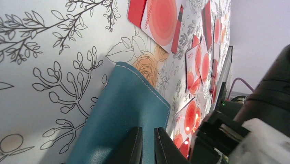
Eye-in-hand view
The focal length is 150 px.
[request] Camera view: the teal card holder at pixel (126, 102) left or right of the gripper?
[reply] left
